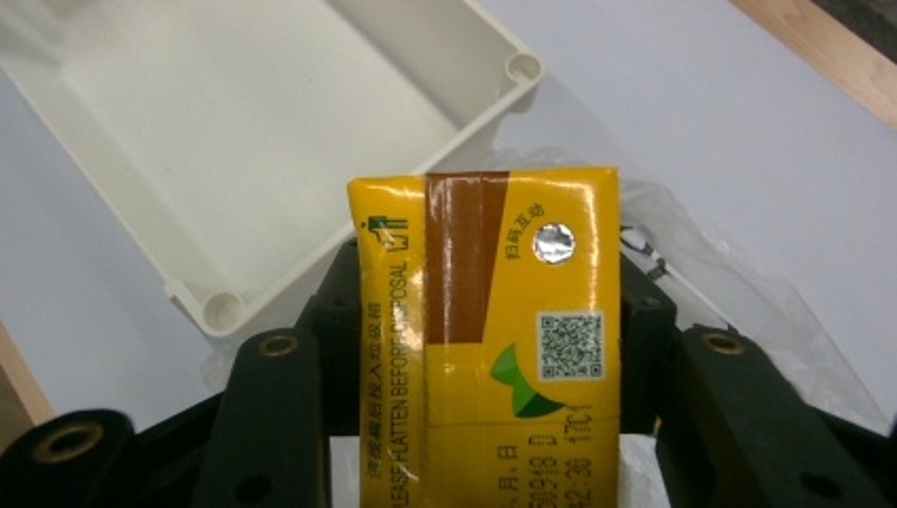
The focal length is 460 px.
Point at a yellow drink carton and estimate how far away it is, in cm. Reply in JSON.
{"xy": [487, 327], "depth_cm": 7.4}
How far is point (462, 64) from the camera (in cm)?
26.5
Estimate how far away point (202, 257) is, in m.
0.268
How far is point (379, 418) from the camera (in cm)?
7.5
